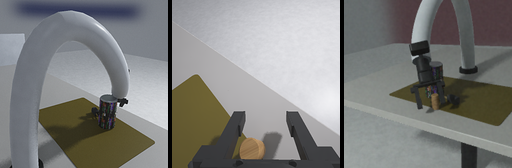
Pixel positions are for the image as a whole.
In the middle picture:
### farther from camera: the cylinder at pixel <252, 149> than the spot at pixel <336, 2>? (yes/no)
no

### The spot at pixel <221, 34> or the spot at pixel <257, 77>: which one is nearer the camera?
I'd say the spot at pixel <257, 77>.

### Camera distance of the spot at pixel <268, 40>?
117.3cm from the camera.

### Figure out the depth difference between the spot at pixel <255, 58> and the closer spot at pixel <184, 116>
The spot at pixel <255, 58> is 86.6cm farther back.

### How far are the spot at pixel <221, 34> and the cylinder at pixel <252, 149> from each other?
152.2cm or so.

